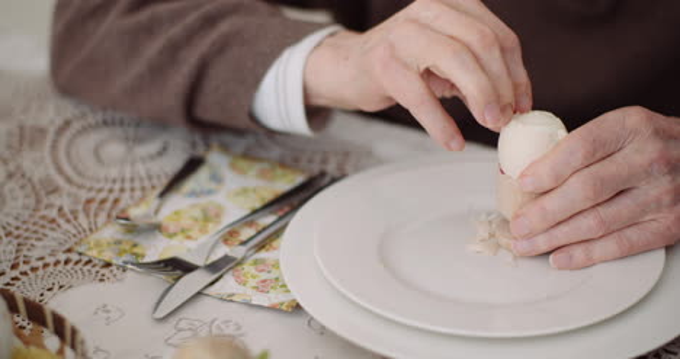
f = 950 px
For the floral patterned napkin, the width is 138 mm.
